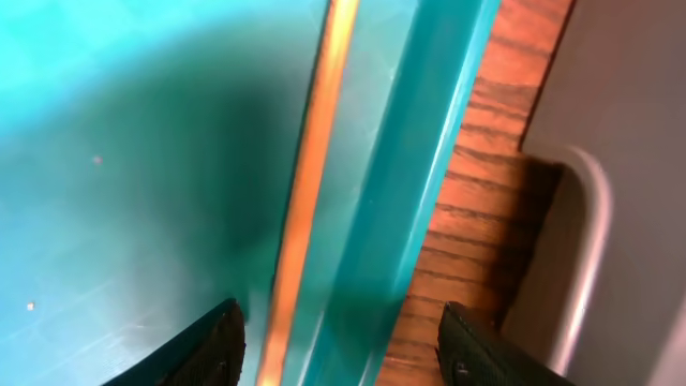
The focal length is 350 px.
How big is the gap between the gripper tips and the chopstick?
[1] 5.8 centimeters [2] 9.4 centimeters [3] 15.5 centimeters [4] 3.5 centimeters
[4]
